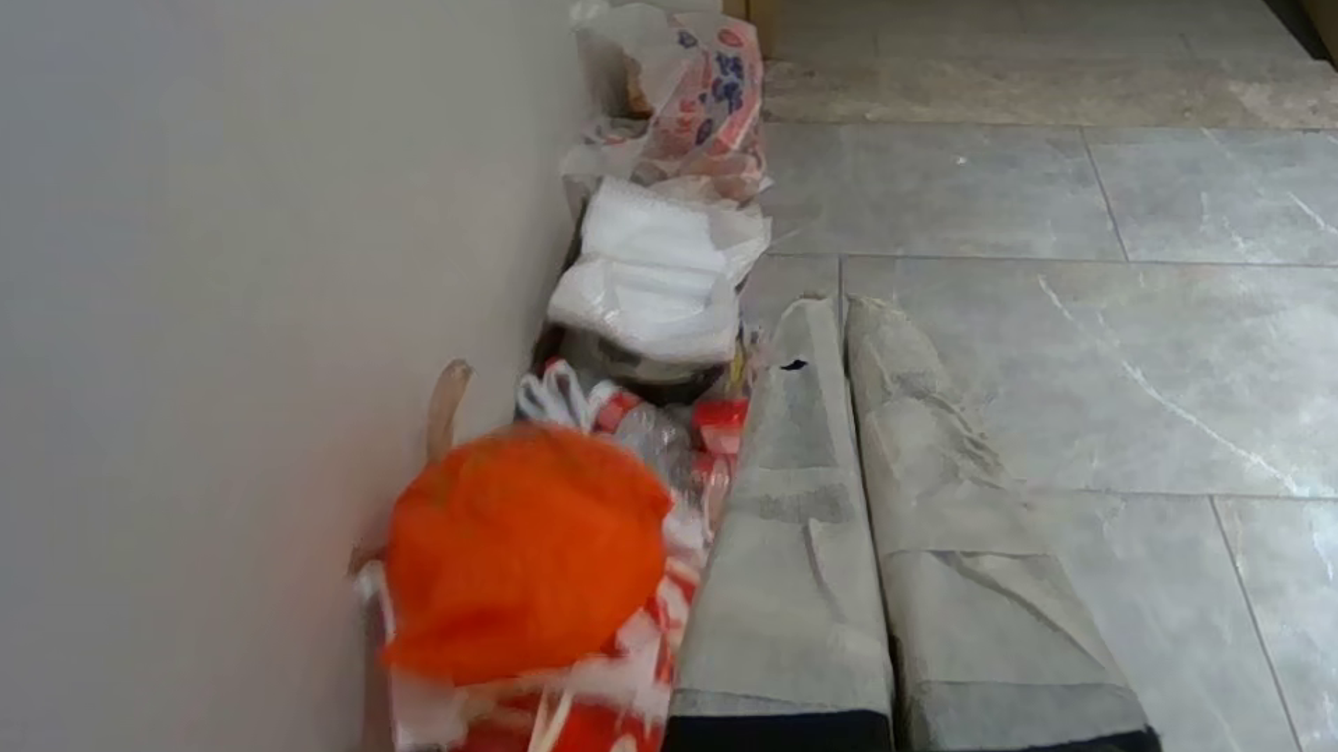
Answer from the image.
Side to side, the width of the orange bag @ 526,554 is about 7.6 in.
The orange bag @ 526,554 has a depth from the camera of 23.5 in.
